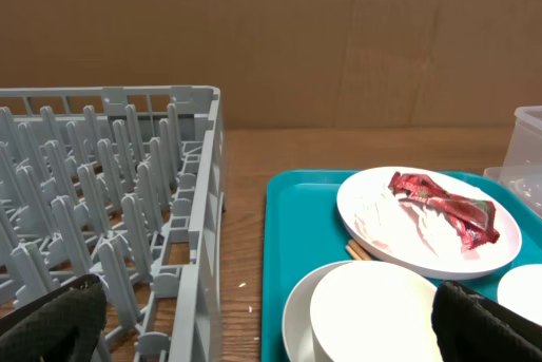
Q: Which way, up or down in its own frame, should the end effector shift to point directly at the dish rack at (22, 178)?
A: Shift down.
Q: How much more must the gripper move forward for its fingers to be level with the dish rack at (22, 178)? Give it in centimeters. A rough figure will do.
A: 19 cm along the approach axis.
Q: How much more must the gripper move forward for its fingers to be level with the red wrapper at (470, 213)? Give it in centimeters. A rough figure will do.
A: 21 cm along the approach axis.
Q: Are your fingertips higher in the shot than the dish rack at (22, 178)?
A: No.
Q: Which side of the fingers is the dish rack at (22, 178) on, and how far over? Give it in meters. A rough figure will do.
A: Looks like 0.22 m to the left.
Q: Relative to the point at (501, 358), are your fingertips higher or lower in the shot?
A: In the shot, the fingertips appear higher than the point at (501, 358).
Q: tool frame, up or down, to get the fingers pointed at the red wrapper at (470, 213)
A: Move down.
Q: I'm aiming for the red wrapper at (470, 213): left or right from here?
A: Right for the red wrapper at (470, 213).
